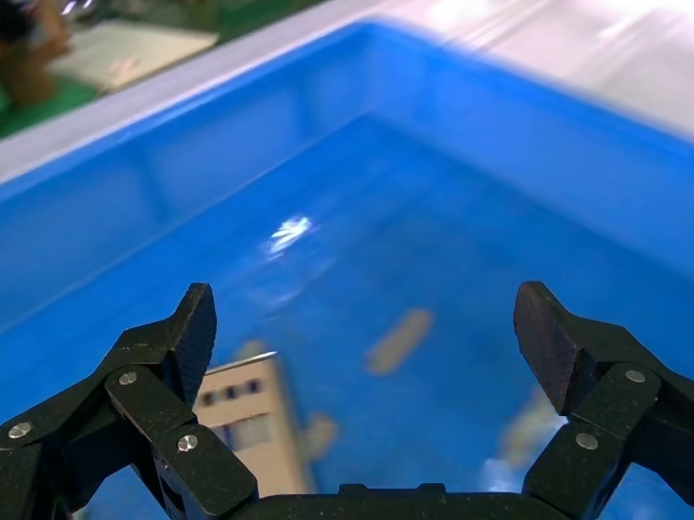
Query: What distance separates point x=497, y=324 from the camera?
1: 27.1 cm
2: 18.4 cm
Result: 1
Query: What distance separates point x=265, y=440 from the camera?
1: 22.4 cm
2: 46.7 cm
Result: 1
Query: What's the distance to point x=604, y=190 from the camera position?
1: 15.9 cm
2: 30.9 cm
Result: 2
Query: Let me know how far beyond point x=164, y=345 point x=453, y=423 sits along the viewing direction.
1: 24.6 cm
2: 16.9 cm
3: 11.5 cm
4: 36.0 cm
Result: 3
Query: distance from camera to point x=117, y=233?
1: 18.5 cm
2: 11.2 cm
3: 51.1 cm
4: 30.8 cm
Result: 4
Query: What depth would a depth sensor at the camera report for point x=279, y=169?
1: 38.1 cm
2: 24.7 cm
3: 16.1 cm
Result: 1
